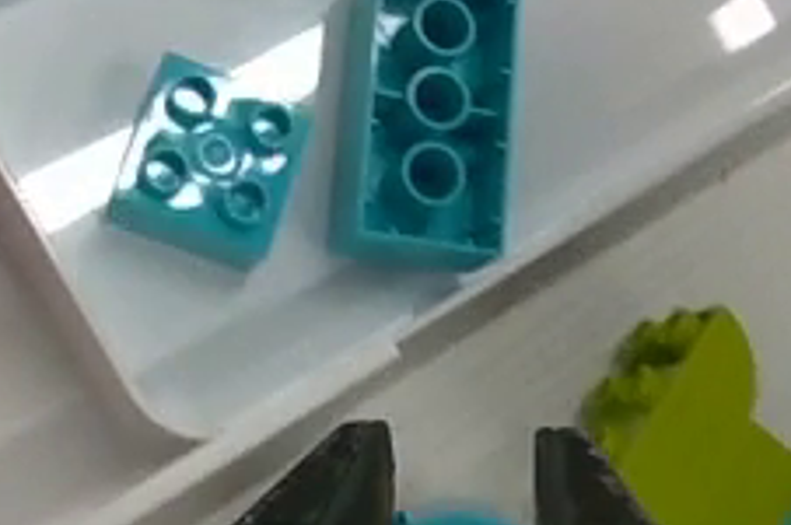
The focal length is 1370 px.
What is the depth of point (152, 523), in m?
0.270
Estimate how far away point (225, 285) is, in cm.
28.0
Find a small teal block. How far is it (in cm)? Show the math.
Location: (211, 162)
Edges: (134, 137), (290, 189)
Apparent size = √((290 − 134)² + (189 − 137)²) = 164 px
True size ≈ 3.1 cm
Distance from the camera = focal length × true size ÷ apparent size = 1370 × 3.1 ÷ 164 = 25.9 cm
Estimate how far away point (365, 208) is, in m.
0.279
